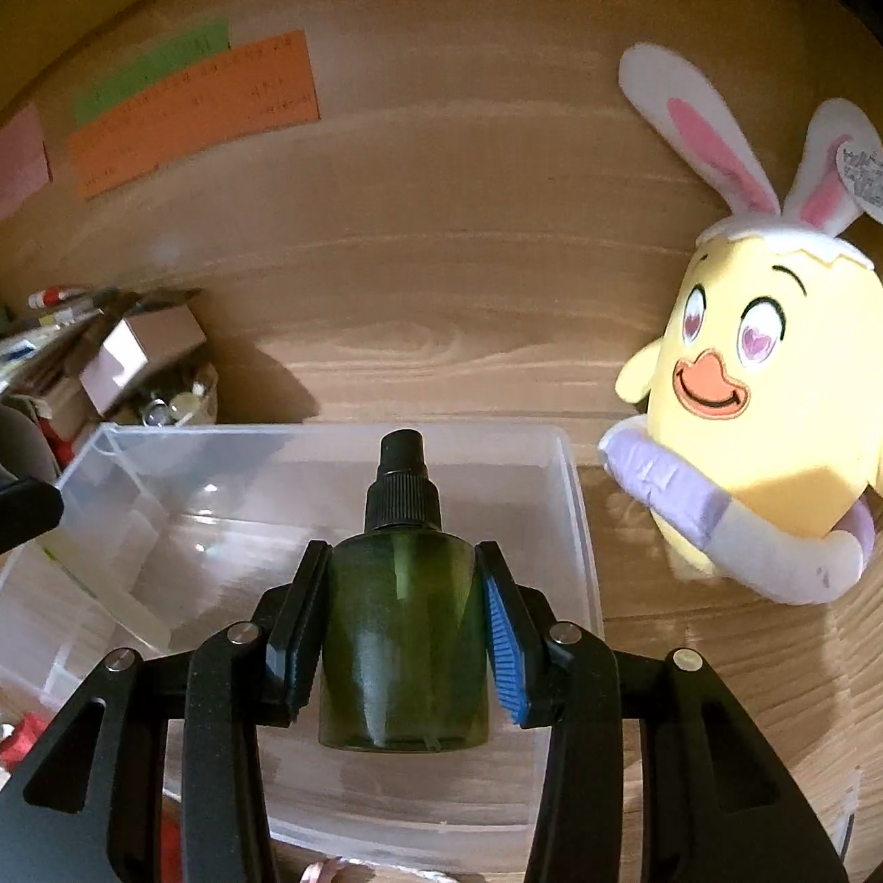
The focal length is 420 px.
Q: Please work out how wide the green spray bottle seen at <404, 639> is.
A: approximately 3.7 centimeters
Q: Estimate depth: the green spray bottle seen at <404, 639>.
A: approximately 8.2 centimeters
